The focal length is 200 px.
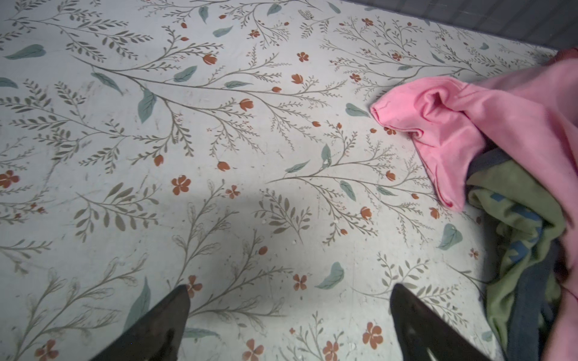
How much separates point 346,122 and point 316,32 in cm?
14.9

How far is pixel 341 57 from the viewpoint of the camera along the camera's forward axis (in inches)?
11.02

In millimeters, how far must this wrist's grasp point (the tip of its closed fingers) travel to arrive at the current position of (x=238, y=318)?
80

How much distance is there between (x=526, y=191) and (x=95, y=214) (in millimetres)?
355

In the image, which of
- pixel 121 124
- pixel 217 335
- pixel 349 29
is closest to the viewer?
pixel 217 335

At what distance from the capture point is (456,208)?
0.209m

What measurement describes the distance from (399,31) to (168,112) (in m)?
0.360

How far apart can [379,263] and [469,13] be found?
0.493 m

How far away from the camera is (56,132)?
17.9 centimetres

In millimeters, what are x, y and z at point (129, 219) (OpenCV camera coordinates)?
(-128, 29, 163)

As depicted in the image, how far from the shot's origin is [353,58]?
28.3cm

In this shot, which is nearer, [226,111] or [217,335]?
[217,335]

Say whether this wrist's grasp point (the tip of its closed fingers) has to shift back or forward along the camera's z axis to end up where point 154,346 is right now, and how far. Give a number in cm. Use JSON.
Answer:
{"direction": "back", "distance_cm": 2.1}

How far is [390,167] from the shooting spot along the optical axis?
0.223 m

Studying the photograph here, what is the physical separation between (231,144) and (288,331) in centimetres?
16.0

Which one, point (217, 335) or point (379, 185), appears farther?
point (379, 185)

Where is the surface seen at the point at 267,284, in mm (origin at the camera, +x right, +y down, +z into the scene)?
(-17, 78, 161)

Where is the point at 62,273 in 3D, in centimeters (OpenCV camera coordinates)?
(-16.0, 6.1, 14.3)

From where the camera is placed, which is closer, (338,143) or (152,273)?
(152,273)

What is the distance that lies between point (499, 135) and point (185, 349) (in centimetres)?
31.7

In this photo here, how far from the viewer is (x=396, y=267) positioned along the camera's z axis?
7.20 inches

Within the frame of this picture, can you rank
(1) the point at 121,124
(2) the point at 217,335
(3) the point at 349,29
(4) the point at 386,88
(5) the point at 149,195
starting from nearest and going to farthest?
1. (2) the point at 217,335
2. (5) the point at 149,195
3. (1) the point at 121,124
4. (4) the point at 386,88
5. (3) the point at 349,29

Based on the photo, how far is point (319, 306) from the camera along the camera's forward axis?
162 millimetres

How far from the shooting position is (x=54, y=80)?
19.7 cm

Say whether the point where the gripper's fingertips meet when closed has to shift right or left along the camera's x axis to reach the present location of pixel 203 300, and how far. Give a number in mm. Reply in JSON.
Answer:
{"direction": "left", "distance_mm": 63}

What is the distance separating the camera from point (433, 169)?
226 mm

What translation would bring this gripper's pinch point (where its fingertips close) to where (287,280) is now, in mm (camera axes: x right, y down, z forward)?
(-1, 25, 71)
